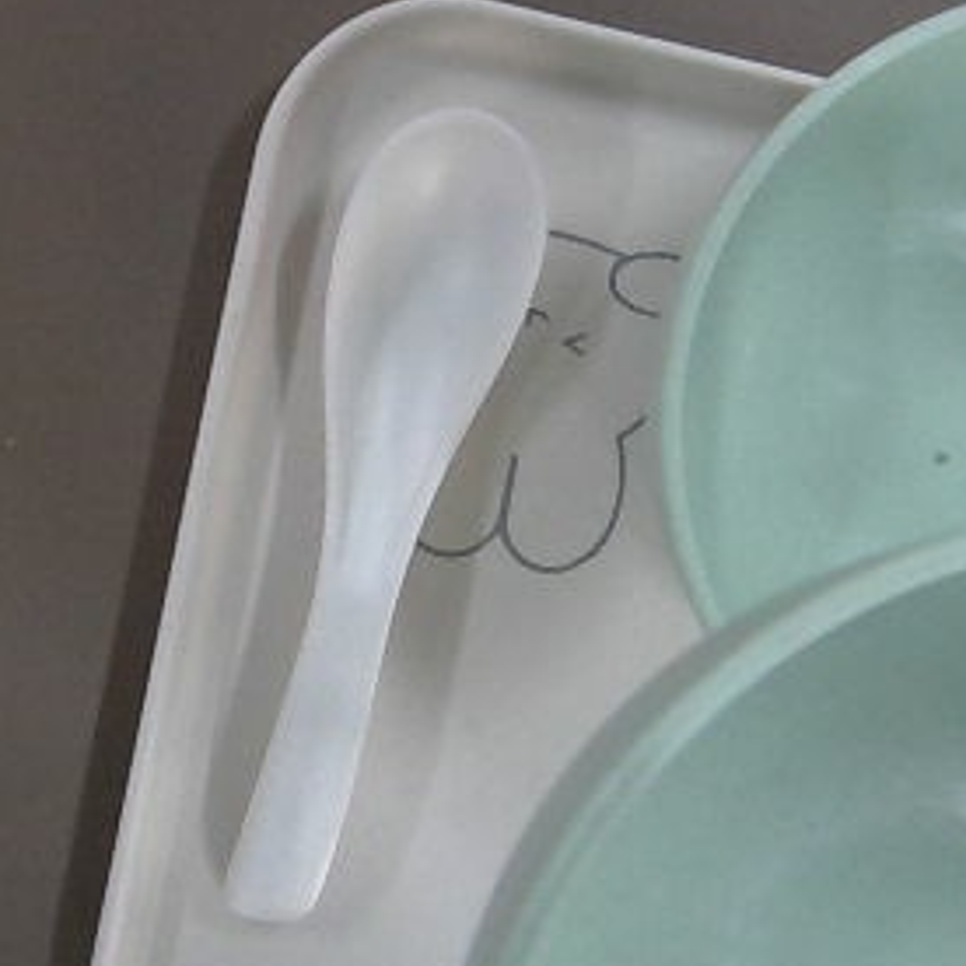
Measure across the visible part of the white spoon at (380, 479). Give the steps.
Real size ≈ 14.5 cm
Edge pixels: (271, 919), (473, 111)
Size in pixels = sqrt((473 - 271)^2 + (919 - 111)^2) = 833 px
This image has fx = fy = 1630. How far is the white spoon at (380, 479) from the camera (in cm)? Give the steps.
Depth = focal length * real size / size in pixels = 1630 * 14.5 / 833 = 28.4 cm
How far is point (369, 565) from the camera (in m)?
0.282
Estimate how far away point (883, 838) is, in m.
0.196
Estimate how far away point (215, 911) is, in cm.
29.5
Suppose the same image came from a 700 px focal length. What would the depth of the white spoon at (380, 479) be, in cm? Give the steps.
Depth = focal length * real size / size in pixels = 700 * 14.5 / 833 = 12.2 cm
